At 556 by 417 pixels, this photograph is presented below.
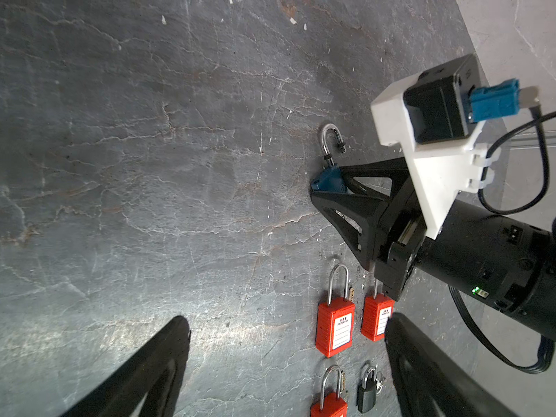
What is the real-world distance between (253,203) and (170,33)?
0.402 feet

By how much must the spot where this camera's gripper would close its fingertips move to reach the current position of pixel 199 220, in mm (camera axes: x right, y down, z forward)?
(-61, -39, 77)

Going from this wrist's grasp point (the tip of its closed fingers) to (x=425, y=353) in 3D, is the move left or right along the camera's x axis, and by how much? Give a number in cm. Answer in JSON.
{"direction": "right", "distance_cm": 3.8}

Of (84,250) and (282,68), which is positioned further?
(282,68)

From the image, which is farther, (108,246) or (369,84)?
(369,84)

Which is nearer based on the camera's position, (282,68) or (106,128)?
(106,128)

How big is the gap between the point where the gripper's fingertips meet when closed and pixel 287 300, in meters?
0.139

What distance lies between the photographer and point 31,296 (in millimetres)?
130

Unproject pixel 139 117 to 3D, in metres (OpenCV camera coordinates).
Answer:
(-0.085, -0.053, 0.146)

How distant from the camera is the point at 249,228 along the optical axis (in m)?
0.197

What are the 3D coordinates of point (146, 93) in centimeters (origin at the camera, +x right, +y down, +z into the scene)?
(-8.2, -6.7, 14.7)

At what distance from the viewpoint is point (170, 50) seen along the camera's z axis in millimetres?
151

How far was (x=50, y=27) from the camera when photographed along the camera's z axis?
0.121 m

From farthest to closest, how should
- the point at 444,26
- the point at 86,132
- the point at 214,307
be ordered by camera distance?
the point at 444,26 > the point at 214,307 > the point at 86,132

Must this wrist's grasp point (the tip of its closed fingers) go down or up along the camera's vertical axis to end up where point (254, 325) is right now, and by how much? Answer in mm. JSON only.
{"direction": "down", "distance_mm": 49}

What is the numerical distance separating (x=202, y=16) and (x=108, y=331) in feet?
0.658

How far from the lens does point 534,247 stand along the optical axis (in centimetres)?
13.7

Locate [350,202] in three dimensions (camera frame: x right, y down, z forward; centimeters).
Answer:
(6.1, -0.5, 19.4)

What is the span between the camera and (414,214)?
0.539ft

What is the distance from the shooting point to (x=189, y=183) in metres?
0.167

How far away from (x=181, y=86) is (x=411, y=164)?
154 millimetres

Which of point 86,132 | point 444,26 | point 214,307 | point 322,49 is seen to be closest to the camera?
point 86,132

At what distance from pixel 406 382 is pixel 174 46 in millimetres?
202

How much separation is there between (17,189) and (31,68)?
57 millimetres

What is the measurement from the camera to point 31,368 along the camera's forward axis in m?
0.133

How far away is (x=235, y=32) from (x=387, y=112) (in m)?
0.128

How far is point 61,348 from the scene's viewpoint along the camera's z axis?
0.457 feet
